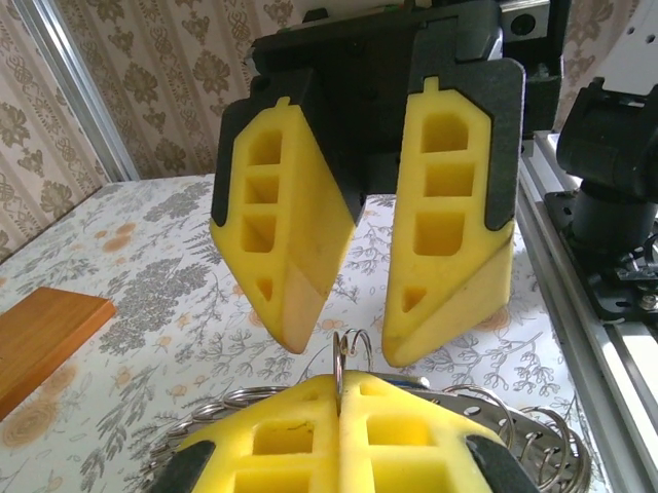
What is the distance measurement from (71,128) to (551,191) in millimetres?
790

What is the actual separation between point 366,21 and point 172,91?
27.21 inches

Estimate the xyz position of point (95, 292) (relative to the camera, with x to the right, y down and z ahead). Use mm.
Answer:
(-286, 54, 479)

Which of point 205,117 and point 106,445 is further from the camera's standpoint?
point 205,117

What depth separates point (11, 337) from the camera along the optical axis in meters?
0.405

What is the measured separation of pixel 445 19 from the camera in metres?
0.102

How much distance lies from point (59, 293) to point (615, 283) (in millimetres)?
570

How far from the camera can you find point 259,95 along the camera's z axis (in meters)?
0.119

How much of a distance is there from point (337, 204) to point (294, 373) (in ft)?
0.764

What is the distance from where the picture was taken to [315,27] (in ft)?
0.392

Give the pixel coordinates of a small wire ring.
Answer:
(351,349)

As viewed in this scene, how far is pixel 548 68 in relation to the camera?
118 mm

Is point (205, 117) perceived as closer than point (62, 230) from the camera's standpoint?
No

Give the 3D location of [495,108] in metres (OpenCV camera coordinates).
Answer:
(0.036, -0.031, 0.089)

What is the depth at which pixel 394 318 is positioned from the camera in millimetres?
87

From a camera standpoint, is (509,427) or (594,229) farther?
(594,229)

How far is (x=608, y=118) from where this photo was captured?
0.999ft

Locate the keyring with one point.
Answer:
[535, 437]

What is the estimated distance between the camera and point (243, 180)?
110 millimetres
